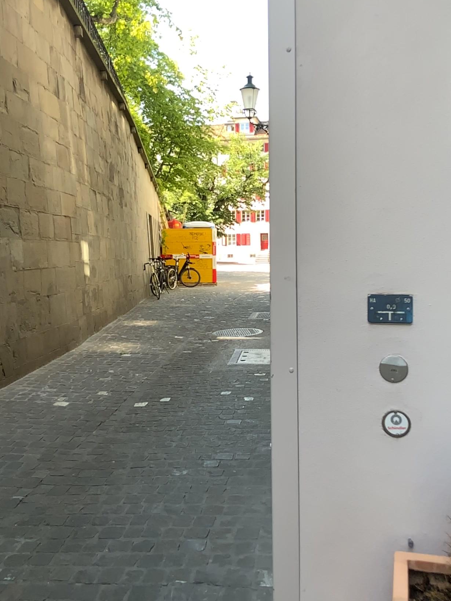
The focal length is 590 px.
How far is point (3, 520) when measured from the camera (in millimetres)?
2841

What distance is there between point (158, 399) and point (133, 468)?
54.4 inches

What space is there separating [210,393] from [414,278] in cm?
355

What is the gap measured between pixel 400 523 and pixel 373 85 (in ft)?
3.66

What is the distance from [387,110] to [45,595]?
208 centimetres

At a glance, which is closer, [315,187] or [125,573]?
[315,187]

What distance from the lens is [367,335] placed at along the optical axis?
58.9 inches

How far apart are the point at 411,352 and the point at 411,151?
501mm

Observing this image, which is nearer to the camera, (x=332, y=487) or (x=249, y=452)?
(x=332, y=487)

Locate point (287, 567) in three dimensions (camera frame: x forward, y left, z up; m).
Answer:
(1.61, -0.17, -0.72)

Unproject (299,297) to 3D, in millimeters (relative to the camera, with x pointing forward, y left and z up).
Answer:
(1534, -193, 8)

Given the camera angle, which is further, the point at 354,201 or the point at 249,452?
the point at 249,452

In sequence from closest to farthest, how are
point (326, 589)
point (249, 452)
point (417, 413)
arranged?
1. point (417, 413)
2. point (326, 589)
3. point (249, 452)

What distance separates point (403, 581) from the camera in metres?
1.28

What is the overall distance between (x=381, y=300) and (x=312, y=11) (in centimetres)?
76

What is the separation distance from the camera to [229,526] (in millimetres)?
2626

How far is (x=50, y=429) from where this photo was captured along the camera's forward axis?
161 inches

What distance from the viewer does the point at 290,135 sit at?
151 cm

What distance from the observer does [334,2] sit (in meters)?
1.45

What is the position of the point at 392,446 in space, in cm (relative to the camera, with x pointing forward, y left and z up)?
(150, -43, -37)

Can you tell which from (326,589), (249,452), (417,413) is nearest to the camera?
(417,413)

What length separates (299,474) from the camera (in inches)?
61.9

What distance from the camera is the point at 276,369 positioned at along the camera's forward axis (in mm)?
1570
